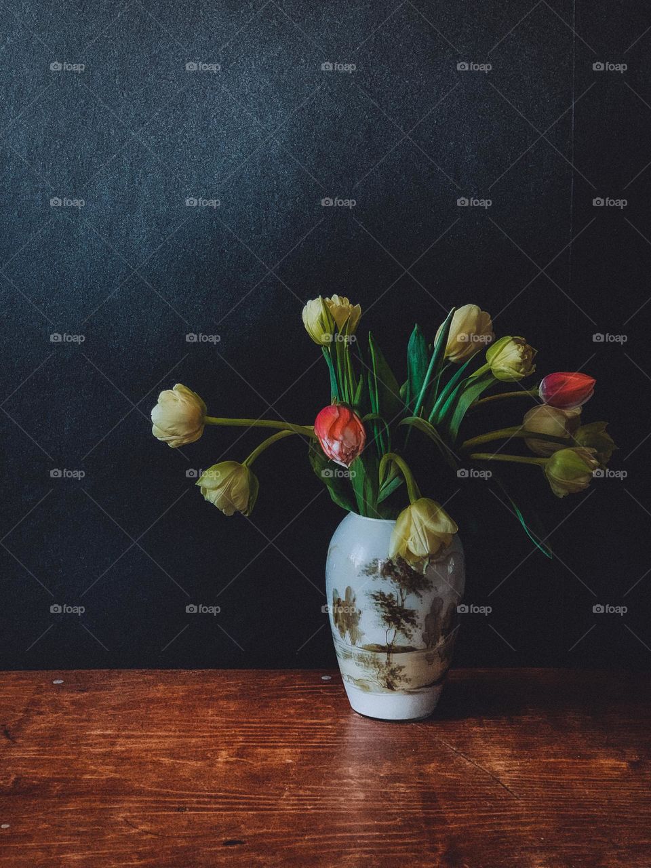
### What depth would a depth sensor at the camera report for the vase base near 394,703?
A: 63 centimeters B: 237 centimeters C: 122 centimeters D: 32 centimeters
C

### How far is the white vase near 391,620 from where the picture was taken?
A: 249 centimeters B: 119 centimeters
B

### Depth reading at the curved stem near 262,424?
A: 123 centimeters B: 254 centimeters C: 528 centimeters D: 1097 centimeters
A

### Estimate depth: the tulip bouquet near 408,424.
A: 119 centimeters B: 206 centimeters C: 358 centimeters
A

